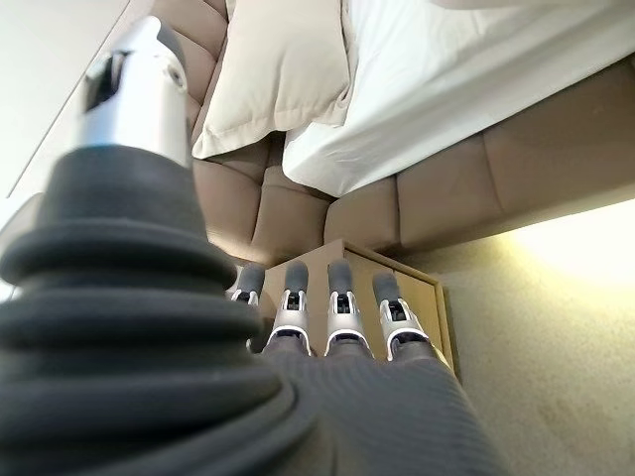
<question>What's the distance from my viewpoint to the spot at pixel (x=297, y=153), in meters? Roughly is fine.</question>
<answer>0.75 m</answer>
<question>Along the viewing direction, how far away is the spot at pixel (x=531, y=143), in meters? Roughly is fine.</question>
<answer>0.46 m</answer>
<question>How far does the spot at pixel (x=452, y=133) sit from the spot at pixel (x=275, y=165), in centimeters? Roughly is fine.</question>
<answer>46 cm</answer>
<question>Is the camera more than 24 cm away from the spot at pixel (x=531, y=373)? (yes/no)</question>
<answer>yes</answer>
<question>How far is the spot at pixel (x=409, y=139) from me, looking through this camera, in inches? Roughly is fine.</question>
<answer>23 in</answer>
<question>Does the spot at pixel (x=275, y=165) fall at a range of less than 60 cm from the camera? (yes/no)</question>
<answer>no</answer>
